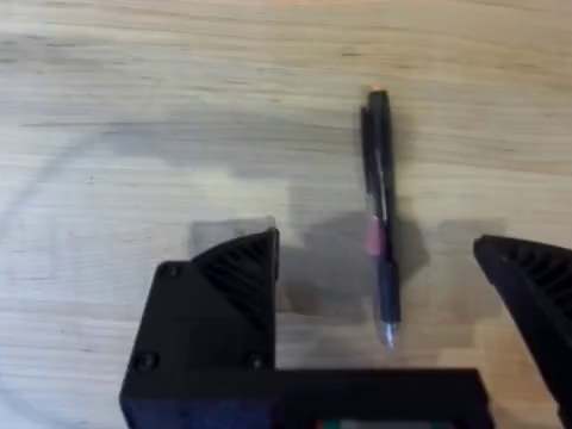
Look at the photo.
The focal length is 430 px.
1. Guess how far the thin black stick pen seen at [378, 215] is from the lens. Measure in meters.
Roughly 0.245 m.
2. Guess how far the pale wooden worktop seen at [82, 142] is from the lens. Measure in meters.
Roughly 0.232 m.
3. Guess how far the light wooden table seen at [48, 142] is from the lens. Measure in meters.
Roughly 0.230 m.
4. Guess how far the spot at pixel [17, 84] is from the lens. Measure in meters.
Roughly 0.229 m.
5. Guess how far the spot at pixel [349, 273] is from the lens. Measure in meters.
Roughly 0.248 m.
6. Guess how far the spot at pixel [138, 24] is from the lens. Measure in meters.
Roughly 0.235 m.
